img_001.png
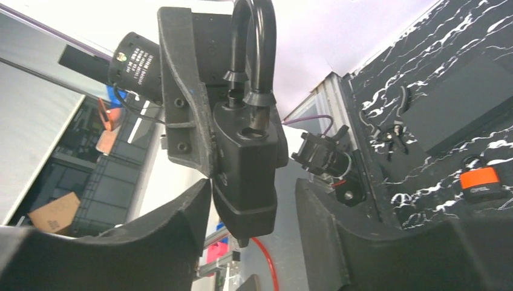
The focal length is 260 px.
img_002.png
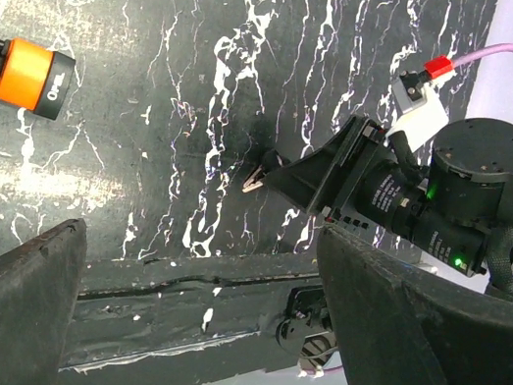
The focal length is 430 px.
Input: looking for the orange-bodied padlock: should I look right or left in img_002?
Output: left
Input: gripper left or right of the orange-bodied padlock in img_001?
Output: left
